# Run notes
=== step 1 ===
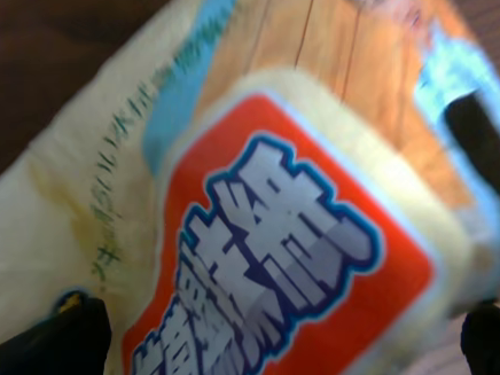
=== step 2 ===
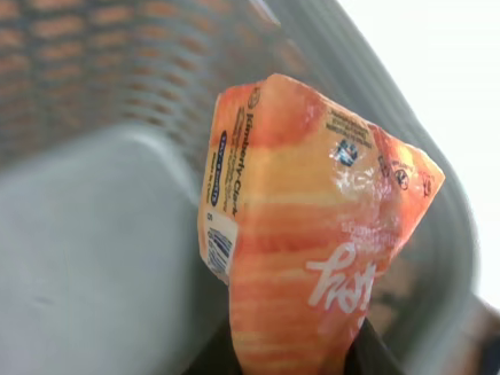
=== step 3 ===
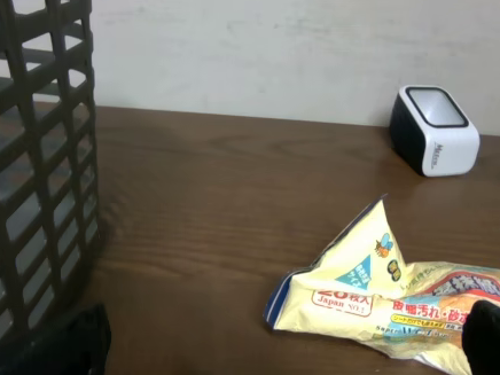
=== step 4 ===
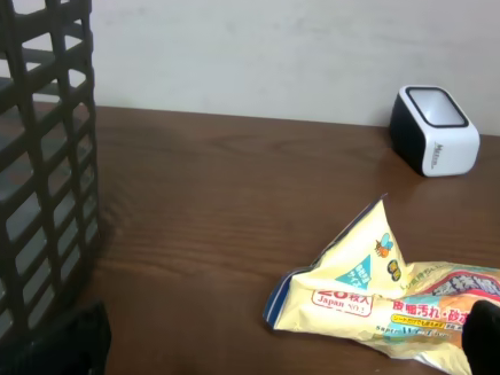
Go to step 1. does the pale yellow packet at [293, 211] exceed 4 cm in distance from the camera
yes
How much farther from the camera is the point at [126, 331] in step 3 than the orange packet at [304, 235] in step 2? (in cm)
20.7 cm
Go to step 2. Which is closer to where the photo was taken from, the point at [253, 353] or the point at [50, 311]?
the point at [253, 353]
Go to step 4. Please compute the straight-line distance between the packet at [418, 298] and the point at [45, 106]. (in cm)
around 24.8 cm
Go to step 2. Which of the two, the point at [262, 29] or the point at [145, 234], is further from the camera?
the point at [145, 234]
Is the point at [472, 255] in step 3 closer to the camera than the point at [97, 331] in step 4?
no
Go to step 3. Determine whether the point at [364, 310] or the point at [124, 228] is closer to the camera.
the point at [364, 310]
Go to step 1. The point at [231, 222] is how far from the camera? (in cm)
around 6.6 cm
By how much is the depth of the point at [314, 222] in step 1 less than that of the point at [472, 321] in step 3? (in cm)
2.6 cm
